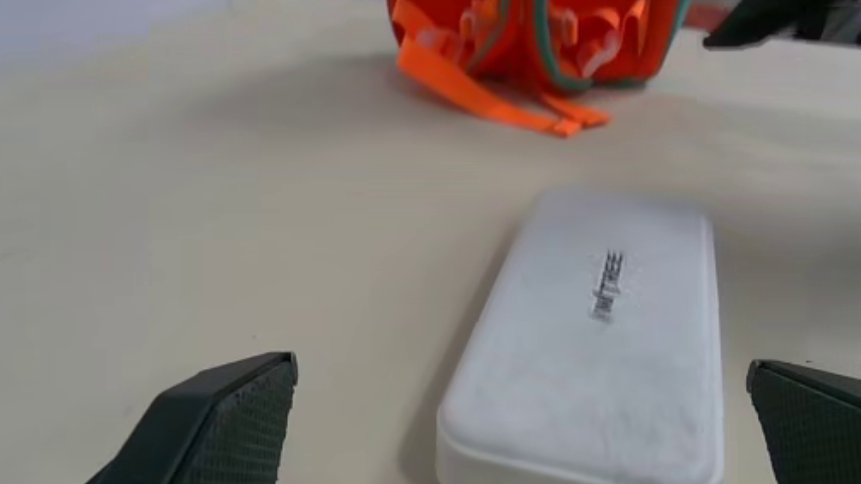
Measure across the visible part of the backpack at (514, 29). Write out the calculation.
Physical span ≈ 20.6 cm
Edge pixels: (392, 29), (676, 29)
Span in pixels = 676 - 392 = 284 px
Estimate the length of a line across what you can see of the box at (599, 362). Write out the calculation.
Physical span ≈ 7.9 cm
Edge pixels: (471, 335), (722, 388)
Span in pixels = √((722 - 471)² + (388 - 335)²) = 257 px
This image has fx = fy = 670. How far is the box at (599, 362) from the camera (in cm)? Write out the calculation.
Depth = focal length × physical span / span in pixels = 670 × 7.9 / 257 = 20.6 cm
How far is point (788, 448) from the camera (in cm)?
9.2
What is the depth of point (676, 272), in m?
0.251
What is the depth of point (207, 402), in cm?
7.5
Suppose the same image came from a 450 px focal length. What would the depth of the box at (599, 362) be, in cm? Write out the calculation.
Depth = focal length × physical span / span in pixels = 450 × 7.9 / 257 = 13.8 cm
